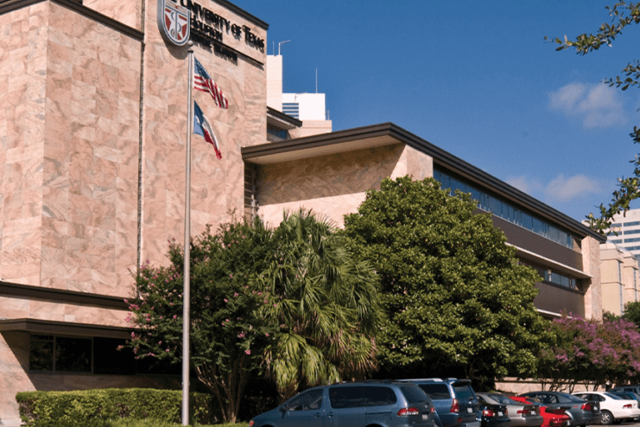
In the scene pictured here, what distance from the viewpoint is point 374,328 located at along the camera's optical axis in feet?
106

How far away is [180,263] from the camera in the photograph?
32.0 metres

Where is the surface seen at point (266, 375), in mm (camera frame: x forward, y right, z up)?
(31247, -1924, -5840)

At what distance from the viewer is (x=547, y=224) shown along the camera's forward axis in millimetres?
65031

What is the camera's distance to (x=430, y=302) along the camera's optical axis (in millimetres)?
34632

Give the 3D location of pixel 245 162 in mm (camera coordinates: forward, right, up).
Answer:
(44736, -3854, 2630)

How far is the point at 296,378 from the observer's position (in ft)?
97.1

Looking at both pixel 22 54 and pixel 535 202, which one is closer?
pixel 22 54

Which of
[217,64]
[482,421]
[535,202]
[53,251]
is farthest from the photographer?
[535,202]

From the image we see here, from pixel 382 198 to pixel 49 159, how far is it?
44.8ft

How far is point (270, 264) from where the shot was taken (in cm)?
3050

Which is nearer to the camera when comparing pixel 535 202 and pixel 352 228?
pixel 352 228

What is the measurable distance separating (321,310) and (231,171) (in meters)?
14.3

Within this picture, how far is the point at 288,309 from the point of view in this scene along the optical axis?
98.6 feet

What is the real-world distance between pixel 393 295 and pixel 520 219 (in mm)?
26819

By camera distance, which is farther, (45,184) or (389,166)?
(389,166)

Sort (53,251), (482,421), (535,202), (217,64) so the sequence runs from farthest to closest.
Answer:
(535,202) → (217,64) → (53,251) → (482,421)

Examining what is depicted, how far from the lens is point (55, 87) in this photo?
1337 inches

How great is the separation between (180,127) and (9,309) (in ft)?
41.8

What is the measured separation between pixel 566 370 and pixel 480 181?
41.9 feet

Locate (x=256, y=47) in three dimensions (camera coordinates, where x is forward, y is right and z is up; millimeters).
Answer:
(44955, -3304, 8677)

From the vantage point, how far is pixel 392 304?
1382 inches

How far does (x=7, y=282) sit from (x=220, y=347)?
774 cm
